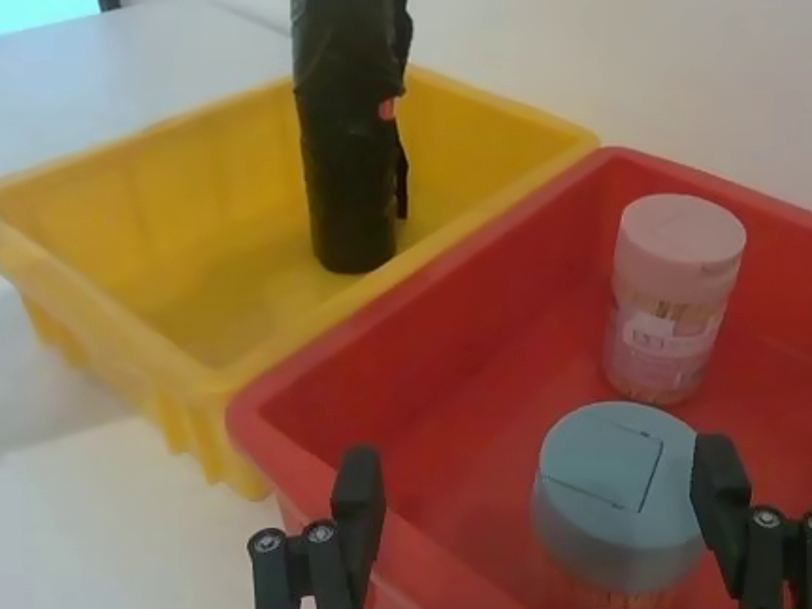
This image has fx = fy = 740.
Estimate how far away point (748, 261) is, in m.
0.34
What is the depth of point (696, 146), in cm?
44.0
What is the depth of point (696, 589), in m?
0.26
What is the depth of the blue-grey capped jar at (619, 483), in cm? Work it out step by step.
Real size: about 5.1 cm
Edges: (619, 402), (619, 591)
Size in the image = 591 - 402 = 189 px
Depth = focal length * real size / size in the image = 740 * 5.1 / 189 = 20.0 cm
